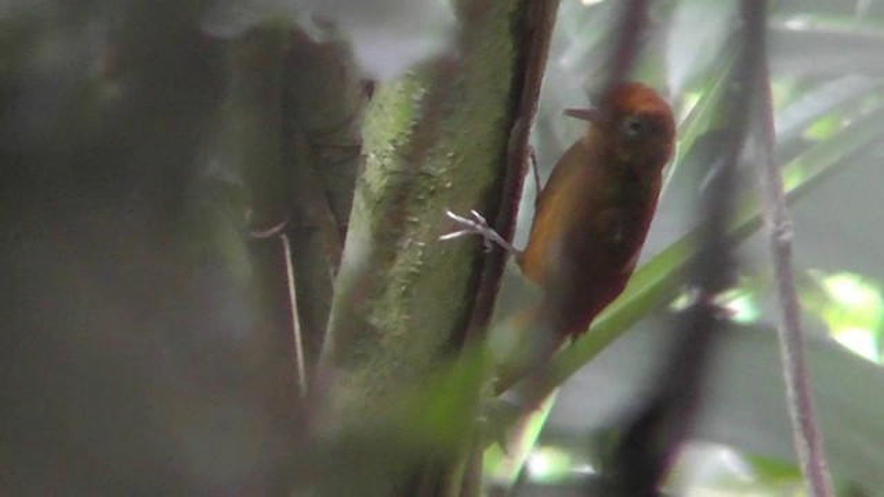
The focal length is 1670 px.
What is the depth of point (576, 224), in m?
0.59
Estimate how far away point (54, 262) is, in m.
0.29
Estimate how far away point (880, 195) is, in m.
0.62
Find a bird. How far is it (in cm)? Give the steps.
Pixel: (591, 214)
Edge pixels: (533, 358), (649, 87)
Size in pixels = sqrt((649 - 533)**2 + (358 - 87)**2) = 295 px
Physical size ~ 11.0 cm
Distance = focal length * physical size / size in pixels = 1670 * 11.0 / 295 = 62.3 cm
